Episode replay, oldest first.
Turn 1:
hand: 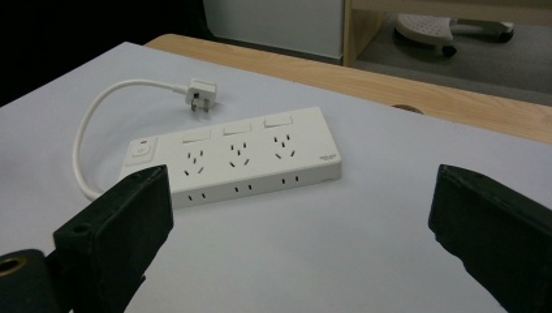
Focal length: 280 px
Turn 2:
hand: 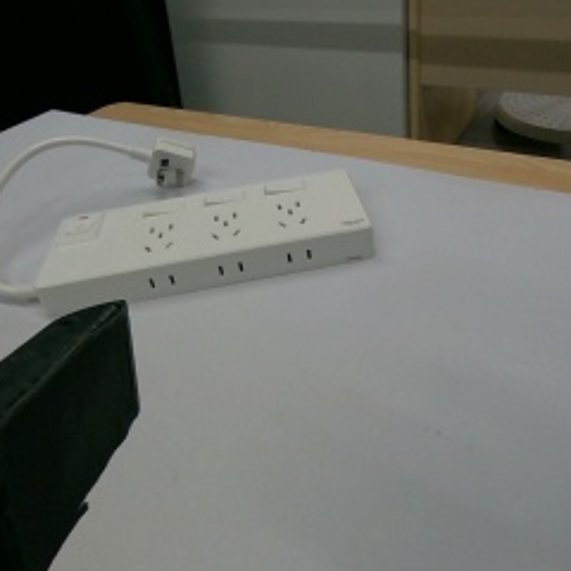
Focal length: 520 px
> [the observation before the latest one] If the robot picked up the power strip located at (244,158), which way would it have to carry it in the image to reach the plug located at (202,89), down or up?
up
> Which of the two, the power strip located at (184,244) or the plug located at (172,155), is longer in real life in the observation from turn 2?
the power strip
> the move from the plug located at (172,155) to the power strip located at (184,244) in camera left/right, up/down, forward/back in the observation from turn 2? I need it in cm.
3.5 centimetres to the right, 8.0 centimetres down, 9.4 centimetres back
